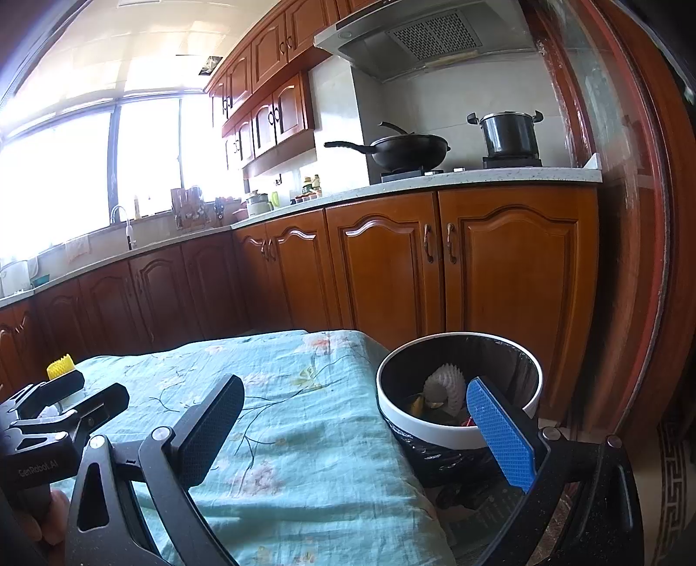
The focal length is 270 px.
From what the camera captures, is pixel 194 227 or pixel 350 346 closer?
pixel 350 346

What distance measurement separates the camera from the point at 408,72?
946 mm

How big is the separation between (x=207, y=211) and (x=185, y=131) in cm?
83.2

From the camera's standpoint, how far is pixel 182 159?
160.4cm

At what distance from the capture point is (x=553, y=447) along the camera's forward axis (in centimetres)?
5.4

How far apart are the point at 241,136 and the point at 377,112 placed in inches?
43.49

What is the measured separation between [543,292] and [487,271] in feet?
0.525

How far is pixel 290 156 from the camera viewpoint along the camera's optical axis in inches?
64.61

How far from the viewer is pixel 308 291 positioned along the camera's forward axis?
44.90 inches

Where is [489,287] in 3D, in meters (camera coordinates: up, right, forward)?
(0.028, 0.355, 0.637)

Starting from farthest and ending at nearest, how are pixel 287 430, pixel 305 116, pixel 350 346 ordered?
1. pixel 305 116
2. pixel 350 346
3. pixel 287 430

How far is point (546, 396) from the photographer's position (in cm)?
59.1

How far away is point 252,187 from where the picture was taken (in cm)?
207.4

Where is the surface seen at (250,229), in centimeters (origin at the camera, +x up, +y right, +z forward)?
(36.3, -53.9, 130.6)

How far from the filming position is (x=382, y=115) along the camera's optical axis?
42.69 inches

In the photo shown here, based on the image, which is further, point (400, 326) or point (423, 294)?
point (400, 326)

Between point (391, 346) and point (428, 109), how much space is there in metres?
1.073

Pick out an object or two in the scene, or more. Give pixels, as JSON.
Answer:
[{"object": "white foam net", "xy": [445, 387]}]
